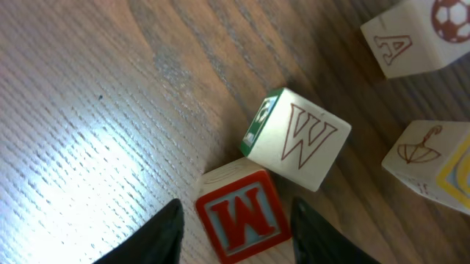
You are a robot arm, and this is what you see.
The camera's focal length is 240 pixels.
The approach depth from the fingertips to the whitish block seen at (296, 136) is about 0.007 m.
Centering the tool tip on the cream cube seen at (416, 35) calls for a sideways translation of 0.072 m right.
Centering the tool tip on the whitish block seen at (296, 136) calls for a sideways translation of 0.023 m right.
For the arm to point straight at the cream cube seen at (416, 35), its up/down shift in the gripper's own frame is 0.067 m up.
For the fingers to point right at the whitish block seen at (296, 136), the wrist-cam view says move up.
The along-axis distance from the fingertips to the cream cube seen at (416, 35) works out to 0.028 m.
